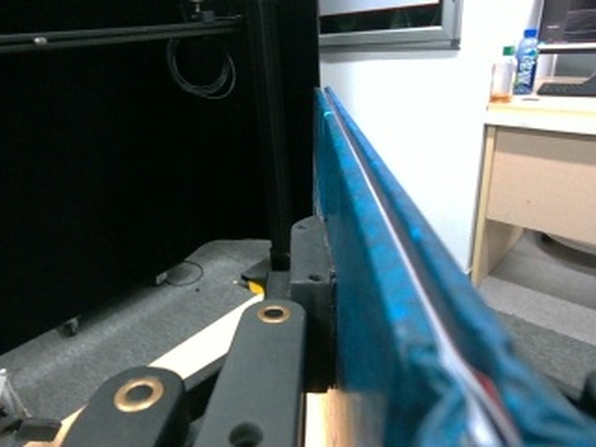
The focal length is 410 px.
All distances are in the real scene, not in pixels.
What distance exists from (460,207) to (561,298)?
0.530m

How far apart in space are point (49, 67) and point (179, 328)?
99.2 centimetres

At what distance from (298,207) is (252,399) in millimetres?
1662

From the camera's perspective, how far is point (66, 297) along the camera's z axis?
56.87 inches

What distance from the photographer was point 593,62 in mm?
1557

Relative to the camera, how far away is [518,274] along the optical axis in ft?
5.521

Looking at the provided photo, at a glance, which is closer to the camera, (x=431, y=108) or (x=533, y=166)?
(x=533, y=166)

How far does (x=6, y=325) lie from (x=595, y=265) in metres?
2.249

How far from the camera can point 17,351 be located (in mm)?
1560

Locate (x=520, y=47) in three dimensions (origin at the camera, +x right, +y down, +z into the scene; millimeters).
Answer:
(721, -570, 1286)

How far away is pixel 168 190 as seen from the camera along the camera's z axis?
1608 mm

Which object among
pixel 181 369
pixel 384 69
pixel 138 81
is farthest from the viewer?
pixel 384 69

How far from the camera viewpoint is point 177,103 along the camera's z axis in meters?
1.504

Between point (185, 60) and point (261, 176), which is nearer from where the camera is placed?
point (185, 60)

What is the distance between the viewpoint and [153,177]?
154.0 centimetres

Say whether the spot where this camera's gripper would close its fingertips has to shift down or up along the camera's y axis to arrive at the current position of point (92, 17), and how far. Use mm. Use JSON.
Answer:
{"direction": "up", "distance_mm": 604}

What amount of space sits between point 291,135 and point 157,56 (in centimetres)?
54.1

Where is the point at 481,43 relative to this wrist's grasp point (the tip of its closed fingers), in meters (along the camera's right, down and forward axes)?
(0.560, -0.566, 1.128)

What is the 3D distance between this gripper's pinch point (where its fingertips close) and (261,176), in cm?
158.4

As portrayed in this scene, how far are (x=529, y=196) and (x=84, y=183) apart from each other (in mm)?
1487

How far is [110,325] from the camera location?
5.407 ft

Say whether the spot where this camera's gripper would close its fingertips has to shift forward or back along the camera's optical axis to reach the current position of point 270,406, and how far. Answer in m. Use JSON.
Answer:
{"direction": "back", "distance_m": 0.056}

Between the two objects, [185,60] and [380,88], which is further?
[380,88]

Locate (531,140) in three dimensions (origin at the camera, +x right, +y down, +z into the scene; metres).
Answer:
(0.743, -0.263, 1.263)

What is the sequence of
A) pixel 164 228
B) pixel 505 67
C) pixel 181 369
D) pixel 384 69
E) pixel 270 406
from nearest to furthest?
pixel 270 406
pixel 181 369
pixel 505 67
pixel 384 69
pixel 164 228

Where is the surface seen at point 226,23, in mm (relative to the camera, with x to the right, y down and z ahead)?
(-245, -686, 1386)

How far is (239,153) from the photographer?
1660 millimetres
